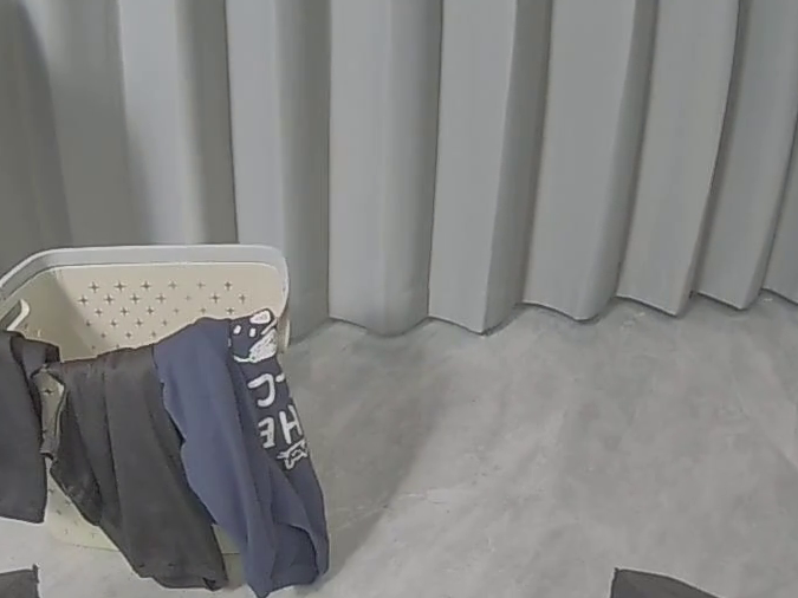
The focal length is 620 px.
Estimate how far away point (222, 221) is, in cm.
118.7
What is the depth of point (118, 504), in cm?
65.5
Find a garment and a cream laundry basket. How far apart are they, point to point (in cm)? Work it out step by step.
Garment: at (227, 392), depth ~ 58.9 cm
Cream laundry basket: at (109, 298), depth ~ 87.2 cm
Gap across the image ~ 22.6 cm
Depth gap = 87.2 - 58.9 = 28.3 cm
Straight-line distance = sqrt(gap across the image**2 + depth gap**2) = sqrt(22.6**2 + 28.3**2) = 36.2 cm
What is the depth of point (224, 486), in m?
0.60
